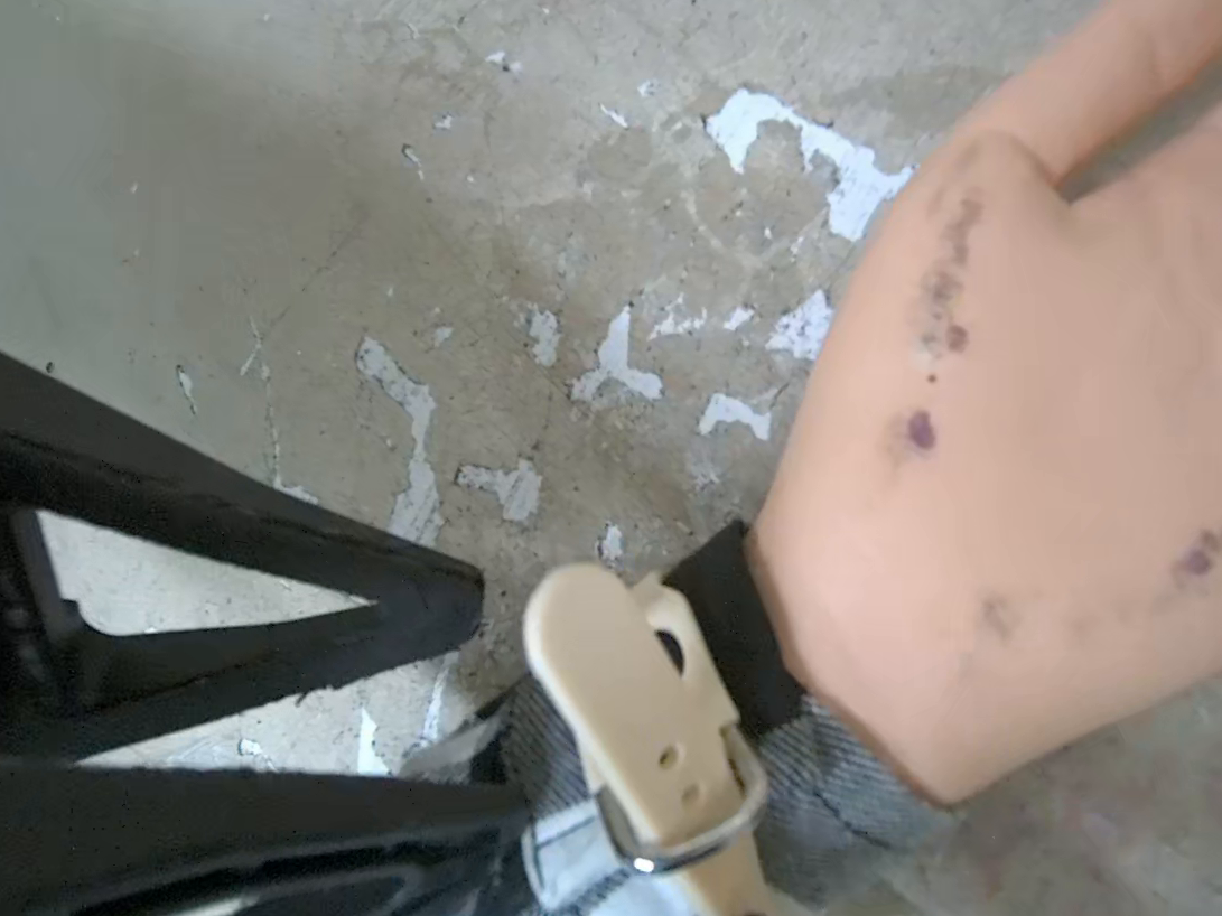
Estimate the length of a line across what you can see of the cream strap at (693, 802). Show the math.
Real size ≈ 2.0 cm
Edge pixels: (612, 841), (760, 771)
Apparent size = √((760 - 612)² + (841 - 771)²) = 164 px
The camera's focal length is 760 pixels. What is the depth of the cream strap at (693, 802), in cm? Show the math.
Distance = focal length · real size / apparent size = 760 · 2.0 / 164 = 9.3 cm
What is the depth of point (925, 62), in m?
0.16
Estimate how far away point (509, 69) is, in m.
0.19
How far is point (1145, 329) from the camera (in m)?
0.10
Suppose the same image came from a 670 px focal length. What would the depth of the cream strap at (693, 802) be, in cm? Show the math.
Distance = focal length · real size / apparent size = 670 · 2.0 / 164 = 8.2 cm
